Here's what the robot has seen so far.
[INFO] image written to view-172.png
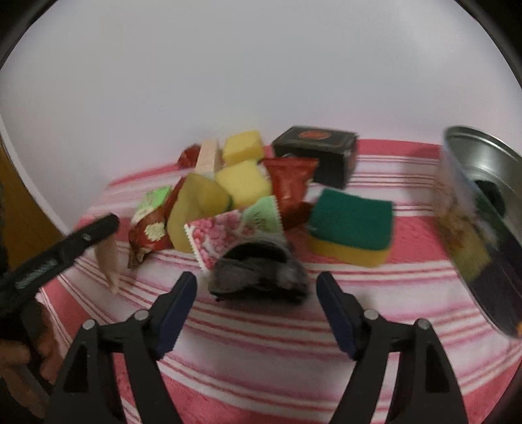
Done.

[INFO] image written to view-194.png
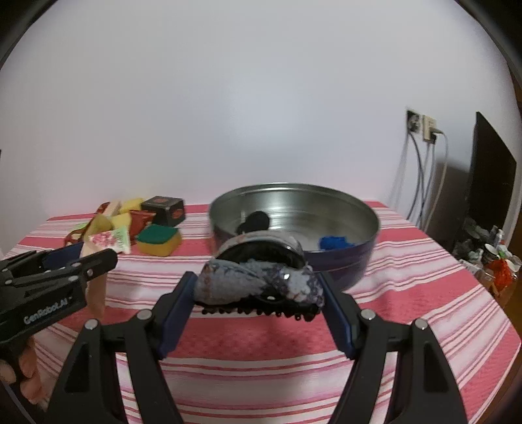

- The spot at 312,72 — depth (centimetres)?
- 37.3 centimeters
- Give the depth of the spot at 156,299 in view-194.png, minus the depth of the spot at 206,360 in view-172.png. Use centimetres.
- 9.6 centimeters
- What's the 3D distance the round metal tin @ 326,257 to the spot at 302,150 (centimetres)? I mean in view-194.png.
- 34.3 centimeters
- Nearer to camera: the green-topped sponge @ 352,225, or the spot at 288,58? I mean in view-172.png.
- the green-topped sponge @ 352,225
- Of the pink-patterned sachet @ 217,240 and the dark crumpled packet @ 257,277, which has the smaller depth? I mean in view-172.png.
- the dark crumpled packet
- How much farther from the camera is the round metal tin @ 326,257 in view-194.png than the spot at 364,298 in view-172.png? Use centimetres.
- 7.2 centimeters
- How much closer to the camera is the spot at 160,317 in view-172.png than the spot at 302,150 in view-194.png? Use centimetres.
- 38.9 centimeters
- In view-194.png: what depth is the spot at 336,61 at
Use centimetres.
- 35.6 centimeters
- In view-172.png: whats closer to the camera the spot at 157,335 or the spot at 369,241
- the spot at 157,335
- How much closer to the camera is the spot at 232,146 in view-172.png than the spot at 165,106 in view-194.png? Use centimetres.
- 8.7 centimeters
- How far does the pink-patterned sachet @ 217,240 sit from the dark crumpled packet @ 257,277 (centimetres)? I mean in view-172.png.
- 5.4 centimeters
